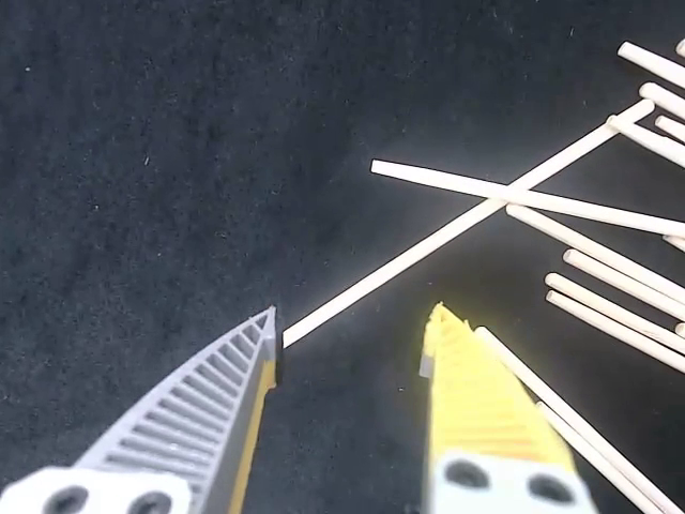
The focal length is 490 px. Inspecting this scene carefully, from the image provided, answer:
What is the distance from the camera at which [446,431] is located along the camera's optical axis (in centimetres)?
8.7

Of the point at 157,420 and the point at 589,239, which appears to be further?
the point at 589,239

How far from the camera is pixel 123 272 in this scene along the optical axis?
0.634 ft

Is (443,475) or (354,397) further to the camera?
(354,397)

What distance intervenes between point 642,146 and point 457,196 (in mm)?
71

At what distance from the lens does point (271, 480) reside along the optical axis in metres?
0.200

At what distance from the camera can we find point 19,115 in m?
0.188

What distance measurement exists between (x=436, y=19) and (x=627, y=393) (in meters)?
0.162

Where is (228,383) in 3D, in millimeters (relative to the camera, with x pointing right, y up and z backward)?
(-20, -27, -98)

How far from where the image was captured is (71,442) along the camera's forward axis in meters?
0.201

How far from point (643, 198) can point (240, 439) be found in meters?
0.173

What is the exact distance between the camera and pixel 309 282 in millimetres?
192

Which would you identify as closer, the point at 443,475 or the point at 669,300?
the point at 443,475

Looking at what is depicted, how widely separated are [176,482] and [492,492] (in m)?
0.046

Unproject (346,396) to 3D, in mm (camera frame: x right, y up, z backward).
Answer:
(6, -59, -196)

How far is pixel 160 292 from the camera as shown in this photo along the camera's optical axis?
194 millimetres

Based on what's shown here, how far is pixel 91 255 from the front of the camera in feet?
0.633

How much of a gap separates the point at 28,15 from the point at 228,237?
0.113 metres

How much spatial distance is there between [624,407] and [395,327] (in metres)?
0.096

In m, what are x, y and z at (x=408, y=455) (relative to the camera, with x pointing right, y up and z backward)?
(0.032, -0.083, -0.197)

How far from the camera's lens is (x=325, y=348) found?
0.636ft
